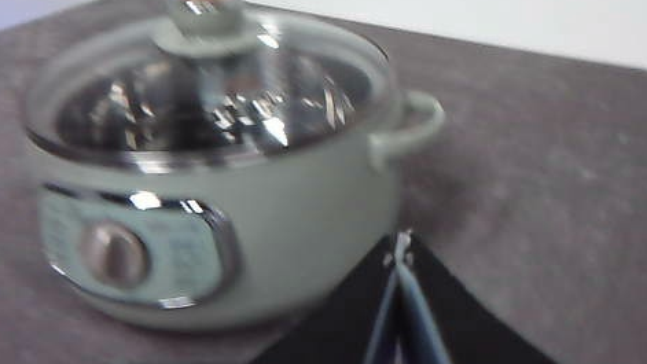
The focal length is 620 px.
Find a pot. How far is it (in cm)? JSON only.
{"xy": [198, 205], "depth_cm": 32.9}
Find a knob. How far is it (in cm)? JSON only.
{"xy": [111, 250], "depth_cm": 33.0}
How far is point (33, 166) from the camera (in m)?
0.359
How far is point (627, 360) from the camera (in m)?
0.382
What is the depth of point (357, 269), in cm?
11.1
